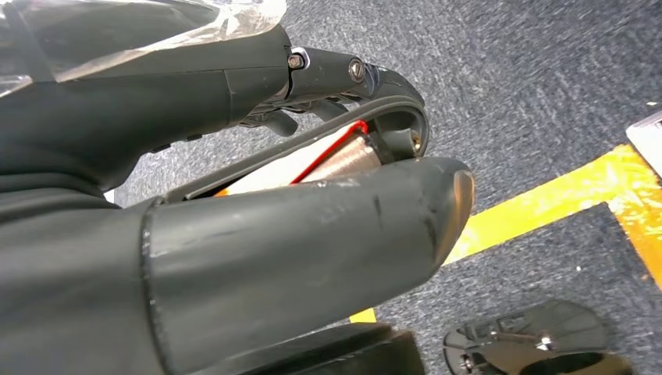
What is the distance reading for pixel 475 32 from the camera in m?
0.533

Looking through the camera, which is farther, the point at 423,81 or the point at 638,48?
the point at 423,81

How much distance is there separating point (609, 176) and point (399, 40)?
0.396 meters

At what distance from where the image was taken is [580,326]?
0.387 m

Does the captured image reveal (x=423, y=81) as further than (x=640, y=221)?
Yes

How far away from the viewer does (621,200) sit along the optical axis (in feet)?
1.290

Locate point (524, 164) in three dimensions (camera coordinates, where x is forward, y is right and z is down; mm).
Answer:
(459, 262, -36)

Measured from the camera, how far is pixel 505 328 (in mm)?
427

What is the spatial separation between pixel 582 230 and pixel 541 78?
214 mm

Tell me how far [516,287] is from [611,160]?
0.194m

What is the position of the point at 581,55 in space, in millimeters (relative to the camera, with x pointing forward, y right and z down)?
(443, 330, -180)

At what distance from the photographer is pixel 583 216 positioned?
1.349ft

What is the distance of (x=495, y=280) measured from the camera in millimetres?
455

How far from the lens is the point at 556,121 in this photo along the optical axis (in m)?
0.446

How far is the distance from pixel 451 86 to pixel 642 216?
0.302 meters

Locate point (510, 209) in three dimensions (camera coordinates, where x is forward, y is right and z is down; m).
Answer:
(0.460, 0.243, 0.026)

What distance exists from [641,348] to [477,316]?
0.168 m

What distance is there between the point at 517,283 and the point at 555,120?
22.3cm

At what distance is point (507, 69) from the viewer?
1.622 ft

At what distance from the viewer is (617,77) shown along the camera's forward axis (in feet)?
1.367
